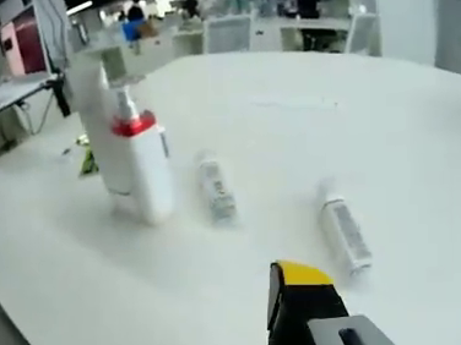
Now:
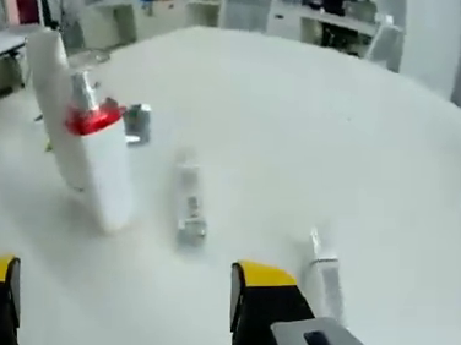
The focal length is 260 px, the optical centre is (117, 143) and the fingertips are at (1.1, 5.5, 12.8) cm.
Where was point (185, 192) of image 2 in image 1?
[211, 178]
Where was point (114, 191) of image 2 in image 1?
[158, 185]
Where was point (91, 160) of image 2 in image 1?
[138, 159]
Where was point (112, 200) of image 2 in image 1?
[157, 192]
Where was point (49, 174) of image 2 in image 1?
[87, 192]
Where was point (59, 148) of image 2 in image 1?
[103, 159]
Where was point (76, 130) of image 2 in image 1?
[124, 133]
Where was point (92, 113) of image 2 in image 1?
[134, 120]
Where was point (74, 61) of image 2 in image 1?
[115, 83]
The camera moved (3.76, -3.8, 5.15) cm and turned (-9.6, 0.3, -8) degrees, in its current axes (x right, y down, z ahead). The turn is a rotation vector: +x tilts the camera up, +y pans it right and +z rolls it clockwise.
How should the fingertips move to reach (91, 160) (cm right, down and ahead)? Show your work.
Same point in image 1: (138, 159)
Lens distortion: small
With the camera's turn undone = (138, 159) rotated by (9.6, -0.3, 8) degrees = (137, 118)
Disparity in x = 137 - 91 = 46 px
Pixels from centre = 137 - 117 = 20 px
Depth = (focal length * move right - pixels from centre * move ahead) / disparity = (260 * 3.76 - 20 * 5.15) / 46 = (977.6 - 103) / 46 = 874.6 / 46 = 19.0 cm
Right of the camera = (x - centre x) * depth / focal length = (91 - 117) * 19.0 / 260 = -1.9 cm
Down from the camera = (y - centre y) * depth / focal length = (160 - 143) * 19.0 / 260 = 1.2 cm
Offset = (right, down, depth) - fingertips = (-1.9, 1.2, 19.0) - (1.1, 5.5, 12.8) = (-3.0, -4.3, 6.2) cm
Between the fingers? no
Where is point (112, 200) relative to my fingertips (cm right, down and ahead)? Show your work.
Same point in image 1: (157, 192)
Lens distortion: small
With the camera's turn undone = (157, 192) rotated by (9.6, -0.3, 8) degrees = (151, 153)
Disparity in y = 153 - 200 = -47 px
Pixels from centre = 153 - 143 = 10 px
Depth = (focal length * move down - pixels from centre * move ahead) / disparity = (260 * (-3.8) - 10 * 5.15) / (-47) = (-988 - 51.5) / (-47) = -1039.5 / (-47) = 22.1 cm
Right of the camera = (x - centre x) * depth / focal length = (112 - 117) * 22.1 / 260 = -0.4 cm
Down from the camera = (y - centre y) * depth / focal length = (200 - 143) * 22.1 / 260 = 4.8 cm
Offset = (right, down, depth) - fingertips = (-0.4, 4.8, 22.1) - (1.1, 5.5, 12.8) = (-1.5, -0.7, 9.3) cm
Between the fingers? no
